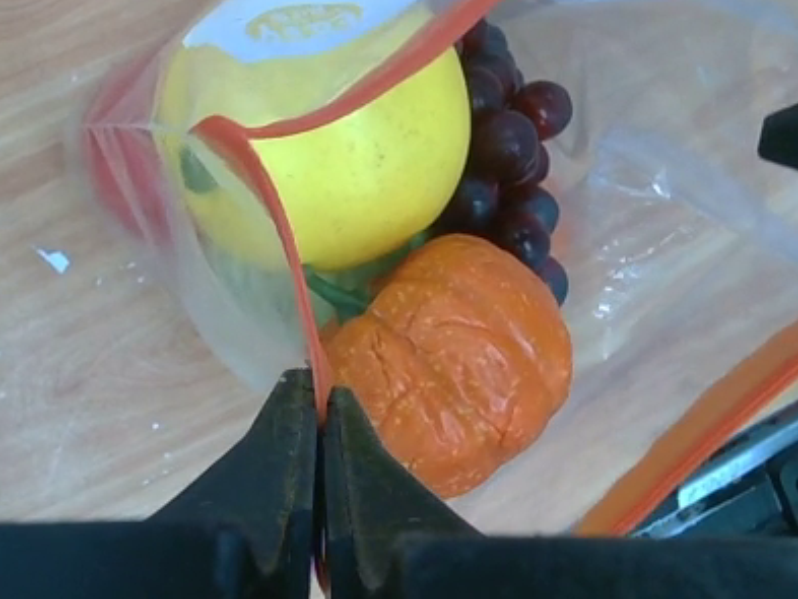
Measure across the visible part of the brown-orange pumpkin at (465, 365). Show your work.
True size ≈ 5.2 cm
Opposite edges: (384, 284), (537, 438)
Size in pixels = √((537 − 384)² + (438 − 284)²) = 217 px
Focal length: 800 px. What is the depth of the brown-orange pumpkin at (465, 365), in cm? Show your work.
Depth = focal length × true size / size in pixels = 800 × 5.2 / 217 = 19.2 cm
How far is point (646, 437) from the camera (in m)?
0.41
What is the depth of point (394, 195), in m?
0.19
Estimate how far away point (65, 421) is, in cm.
35.4
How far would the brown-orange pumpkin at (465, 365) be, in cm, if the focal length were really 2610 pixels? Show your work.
Depth = focal length × true size / size in pixels = 2610 × 5.2 / 217 = 62.5 cm
